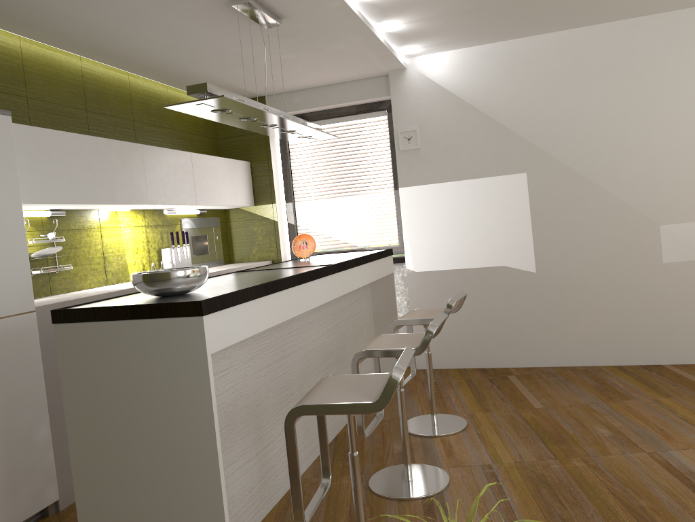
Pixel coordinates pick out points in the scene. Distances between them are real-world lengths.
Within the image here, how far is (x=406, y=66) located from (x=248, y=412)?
358cm

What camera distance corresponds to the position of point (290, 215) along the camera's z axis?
5.98 m

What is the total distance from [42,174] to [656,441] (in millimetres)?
3735

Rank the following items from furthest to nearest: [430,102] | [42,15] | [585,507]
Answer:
[430,102]
[42,15]
[585,507]

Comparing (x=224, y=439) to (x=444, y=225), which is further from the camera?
(x=444, y=225)

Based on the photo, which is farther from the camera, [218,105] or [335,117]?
[335,117]

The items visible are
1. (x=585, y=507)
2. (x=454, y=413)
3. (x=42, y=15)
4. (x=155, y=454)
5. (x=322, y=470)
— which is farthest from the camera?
(x=454, y=413)

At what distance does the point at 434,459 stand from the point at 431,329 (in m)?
0.97

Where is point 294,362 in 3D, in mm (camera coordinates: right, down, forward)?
(-294, 567, 3362)

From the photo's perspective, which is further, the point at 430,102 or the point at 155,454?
the point at 430,102

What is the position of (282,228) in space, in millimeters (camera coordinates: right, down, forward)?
(-647, -318, 5944)

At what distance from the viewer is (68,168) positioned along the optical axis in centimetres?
358

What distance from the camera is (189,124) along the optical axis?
550 centimetres

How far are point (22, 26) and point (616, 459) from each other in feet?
13.3

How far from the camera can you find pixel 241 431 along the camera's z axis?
8.96ft

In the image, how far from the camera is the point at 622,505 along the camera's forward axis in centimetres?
267

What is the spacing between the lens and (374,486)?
3071 millimetres

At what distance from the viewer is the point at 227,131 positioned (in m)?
5.94

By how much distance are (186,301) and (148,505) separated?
2.57ft

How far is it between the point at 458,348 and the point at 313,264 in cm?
208

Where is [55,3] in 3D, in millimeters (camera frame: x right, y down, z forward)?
(-1545, -1365, 3191)

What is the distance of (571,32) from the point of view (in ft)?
15.9

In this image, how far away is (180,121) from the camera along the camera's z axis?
17.6ft
